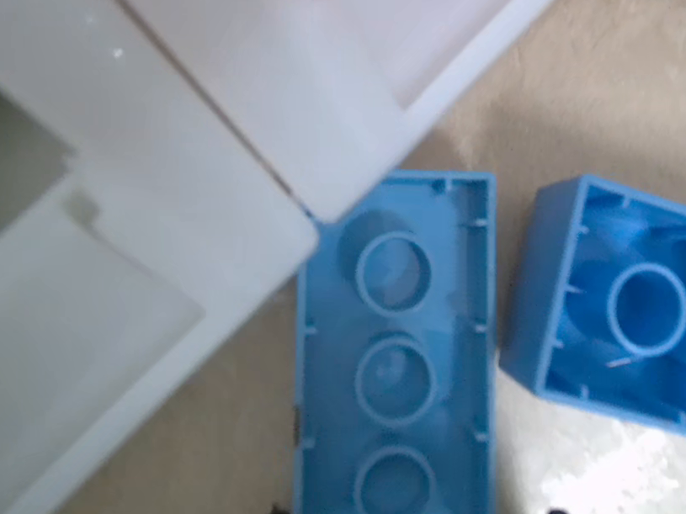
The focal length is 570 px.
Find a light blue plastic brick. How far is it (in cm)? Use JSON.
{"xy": [395, 283], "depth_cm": 9.4}
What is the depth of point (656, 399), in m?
0.09
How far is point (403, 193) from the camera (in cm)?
9.4
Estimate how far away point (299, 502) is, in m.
0.09
